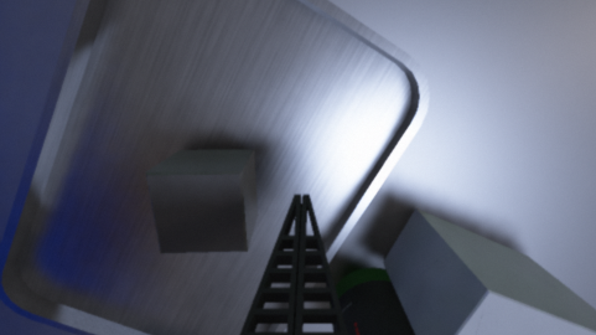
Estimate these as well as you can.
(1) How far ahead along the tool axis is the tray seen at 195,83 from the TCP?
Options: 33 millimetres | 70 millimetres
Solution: 70 millimetres
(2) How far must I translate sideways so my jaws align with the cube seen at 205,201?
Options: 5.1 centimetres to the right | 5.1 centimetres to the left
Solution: 5.1 centimetres to the left
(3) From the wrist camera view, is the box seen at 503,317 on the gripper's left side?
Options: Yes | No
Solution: No
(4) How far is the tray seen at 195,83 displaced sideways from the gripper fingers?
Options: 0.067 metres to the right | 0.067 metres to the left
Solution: 0.067 metres to the left
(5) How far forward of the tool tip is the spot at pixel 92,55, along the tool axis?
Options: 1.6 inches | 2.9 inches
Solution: 2.9 inches
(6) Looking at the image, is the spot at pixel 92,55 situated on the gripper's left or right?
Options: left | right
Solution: left
